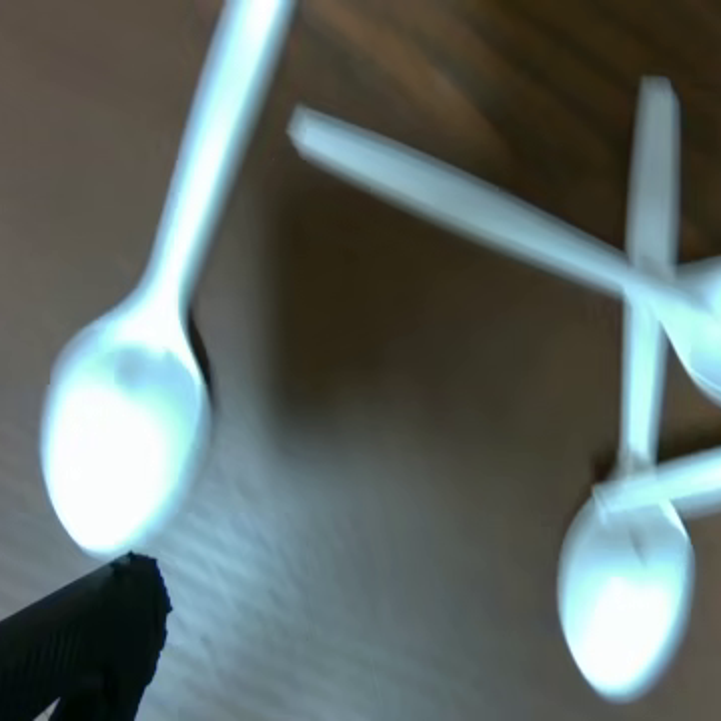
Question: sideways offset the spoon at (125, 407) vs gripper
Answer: Left: 7.6 centimetres

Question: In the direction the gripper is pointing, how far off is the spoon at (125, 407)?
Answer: About 6.7 centimetres

